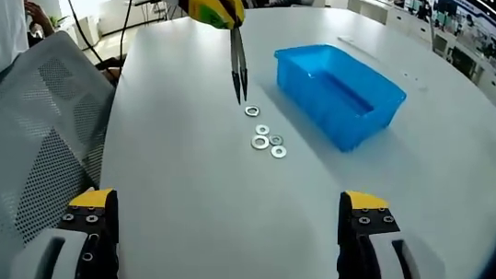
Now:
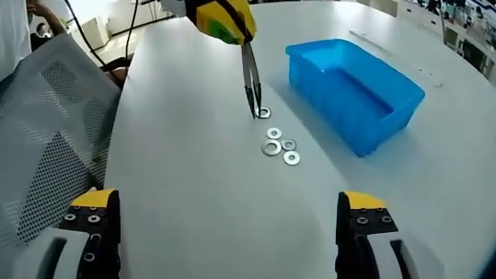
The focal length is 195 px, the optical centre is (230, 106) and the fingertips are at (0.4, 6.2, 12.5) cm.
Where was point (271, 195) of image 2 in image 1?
[260, 187]
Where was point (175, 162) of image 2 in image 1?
[168, 159]
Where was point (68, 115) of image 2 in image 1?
[61, 113]
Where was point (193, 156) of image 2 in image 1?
[186, 152]
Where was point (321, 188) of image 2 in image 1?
[309, 182]
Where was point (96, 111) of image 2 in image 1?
[89, 110]
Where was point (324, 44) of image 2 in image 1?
[312, 49]
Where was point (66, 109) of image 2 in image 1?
[59, 107]
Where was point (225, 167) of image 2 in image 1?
[217, 161]
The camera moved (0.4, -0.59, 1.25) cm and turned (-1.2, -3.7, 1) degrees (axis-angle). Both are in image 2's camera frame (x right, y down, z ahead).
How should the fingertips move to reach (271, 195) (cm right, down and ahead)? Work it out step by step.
Same point in image 1: (260, 187)
Lens distortion: too large to triangulate
Depth: about 14.8 cm
Right of the camera: about 3.4 cm
Down from the camera: about 7.4 cm
Offset = (right, down, depth) - fingertips = (3.4, 7.4, 14.8) - (0.4, 6.2, 12.5) = (3.0, 1.2, 2.3) cm
Would closing now pinch that exact spot? no
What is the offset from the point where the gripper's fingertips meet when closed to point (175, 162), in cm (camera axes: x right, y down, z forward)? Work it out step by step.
Same point in image 1: (168, 159)
Lens distortion: small
With the camera's turn undone = (168, 159) rotated by (1.2, 3.7, -1) degrees = (183, 155)
Disparity in x = 183 - 175 = 8 px, too small to triangulate
Depth: about 18.5 cm
Right of the camera: about -5.5 cm
Down from the camera: about 5.7 cm
Offset = (right, down, depth) - fingertips = (-5.5, 5.7, 18.5) - (0.4, 6.2, 12.5) = (-5.9, -0.5, 6.0) cm
Would closing now pinch that exact spot? no
